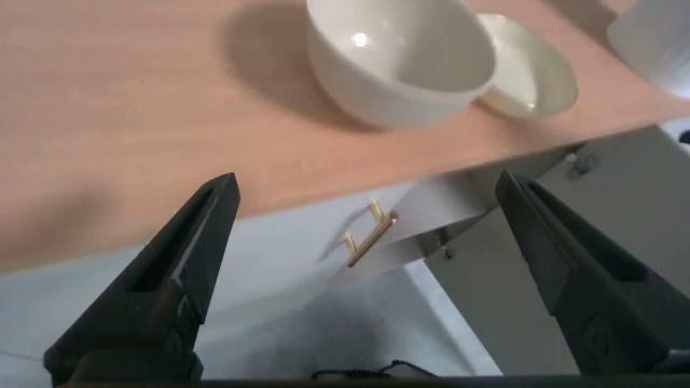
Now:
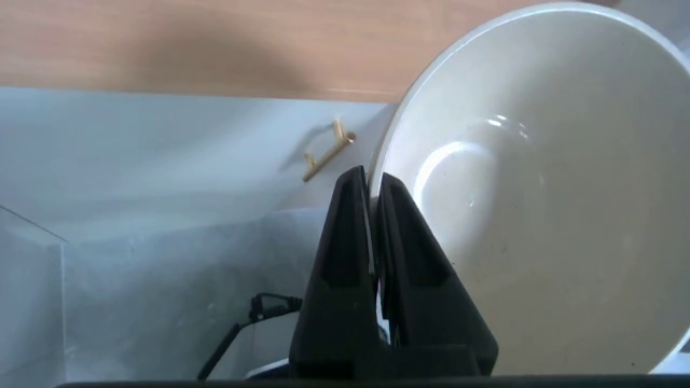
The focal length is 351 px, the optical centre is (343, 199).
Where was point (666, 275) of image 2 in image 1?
out of view
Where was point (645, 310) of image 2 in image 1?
out of view
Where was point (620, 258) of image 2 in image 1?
out of view
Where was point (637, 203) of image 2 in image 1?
out of view
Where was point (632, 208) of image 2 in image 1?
out of view
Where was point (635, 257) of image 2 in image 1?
out of view
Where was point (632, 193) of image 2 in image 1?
out of view
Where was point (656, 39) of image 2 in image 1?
out of view
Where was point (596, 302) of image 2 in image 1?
out of view
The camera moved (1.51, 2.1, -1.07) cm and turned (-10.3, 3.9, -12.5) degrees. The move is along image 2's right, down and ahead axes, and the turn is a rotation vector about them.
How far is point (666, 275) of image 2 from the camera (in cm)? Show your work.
In image 1: out of view, so can't triangulate
Depth: about 16.3 cm
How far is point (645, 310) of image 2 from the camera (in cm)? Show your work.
In image 1: out of view, so can't triangulate
Depth: about 16.3 cm
